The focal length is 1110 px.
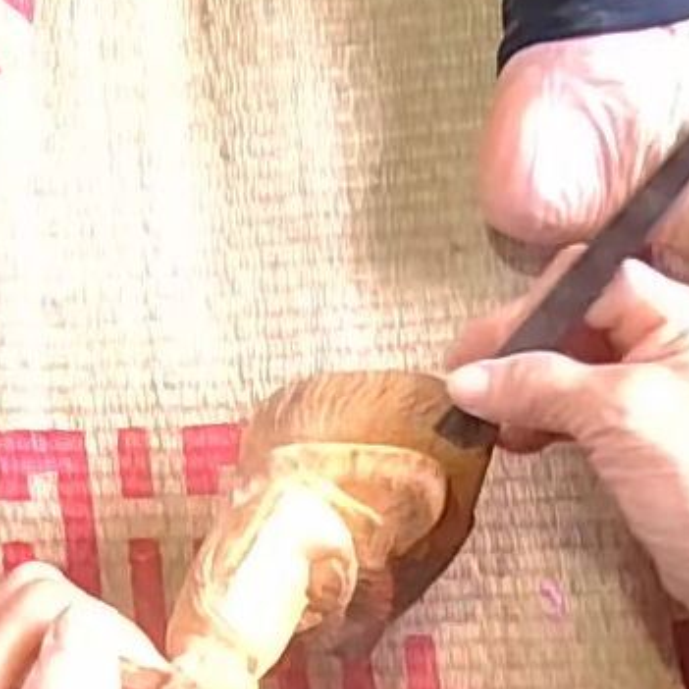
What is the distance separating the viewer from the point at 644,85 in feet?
1.359

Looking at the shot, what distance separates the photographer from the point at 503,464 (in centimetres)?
46.0

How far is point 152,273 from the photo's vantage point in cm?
48.1

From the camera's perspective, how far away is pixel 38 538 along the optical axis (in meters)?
0.471

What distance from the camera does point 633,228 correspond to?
341 mm

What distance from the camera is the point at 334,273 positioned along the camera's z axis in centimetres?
47.1

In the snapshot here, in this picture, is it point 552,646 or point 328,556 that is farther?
point 552,646

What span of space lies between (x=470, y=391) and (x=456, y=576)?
0.130 m

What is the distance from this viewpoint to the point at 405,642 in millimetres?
457

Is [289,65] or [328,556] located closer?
[328,556]

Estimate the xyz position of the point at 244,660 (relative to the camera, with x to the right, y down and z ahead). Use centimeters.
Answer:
(-3.1, 9.8, 33.6)

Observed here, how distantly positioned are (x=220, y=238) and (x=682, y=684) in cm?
26.5

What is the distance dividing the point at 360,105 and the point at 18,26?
15.6cm

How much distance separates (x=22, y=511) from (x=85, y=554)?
0.034 metres

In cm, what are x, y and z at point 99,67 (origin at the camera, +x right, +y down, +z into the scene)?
(-10.8, -12.1, 48.8)

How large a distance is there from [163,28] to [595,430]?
27.2 centimetres

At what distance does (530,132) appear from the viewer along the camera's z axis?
1.388 feet

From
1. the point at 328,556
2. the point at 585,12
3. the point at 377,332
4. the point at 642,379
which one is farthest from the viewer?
the point at 377,332

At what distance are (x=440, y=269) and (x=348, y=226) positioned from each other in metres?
0.043

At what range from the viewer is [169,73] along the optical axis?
48.6 cm

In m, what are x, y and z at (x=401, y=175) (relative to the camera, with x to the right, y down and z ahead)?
(0.024, -0.071, 0.477)

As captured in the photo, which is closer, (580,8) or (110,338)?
(580,8)

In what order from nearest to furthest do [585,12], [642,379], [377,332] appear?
1. [642,379]
2. [585,12]
3. [377,332]
